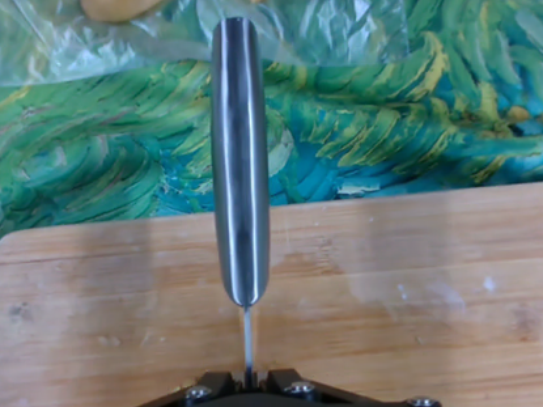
Input: Depth estimate for the surface at (x=166, y=246), please. Answer in m. A rough figure will do. Number only.
Output: 0.31
Input: Determine whether the surface at (x=196, y=143) is located at a distance greater than 0.7 metres from the camera. True or false?
Output: False.
Input: What's the depth to the surface at (x=315, y=136) (m)? A rough figure will do. Number only.
Output: 0.33
